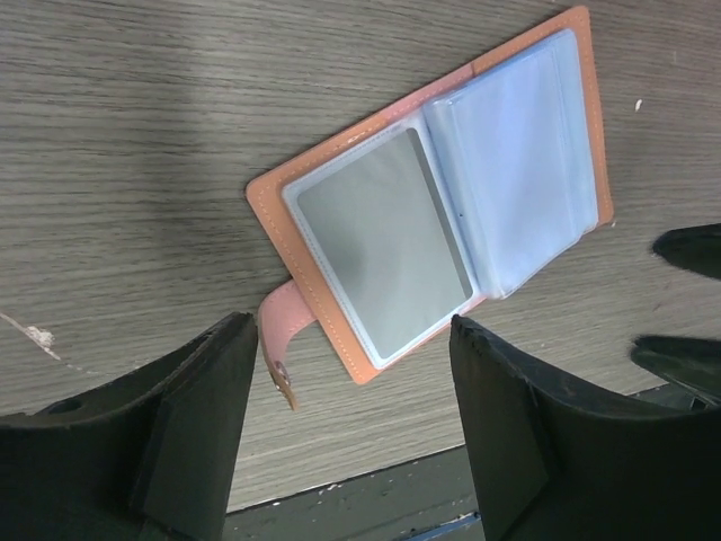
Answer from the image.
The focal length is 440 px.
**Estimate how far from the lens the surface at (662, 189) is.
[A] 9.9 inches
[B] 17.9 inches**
A

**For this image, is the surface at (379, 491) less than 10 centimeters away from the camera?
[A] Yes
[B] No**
B

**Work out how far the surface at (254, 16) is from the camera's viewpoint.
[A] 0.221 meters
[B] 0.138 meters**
B

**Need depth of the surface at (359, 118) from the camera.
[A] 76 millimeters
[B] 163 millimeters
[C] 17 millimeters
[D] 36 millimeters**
B

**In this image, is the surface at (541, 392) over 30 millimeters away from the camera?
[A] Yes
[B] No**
A

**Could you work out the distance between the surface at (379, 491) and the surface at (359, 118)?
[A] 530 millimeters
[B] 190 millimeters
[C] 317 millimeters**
B

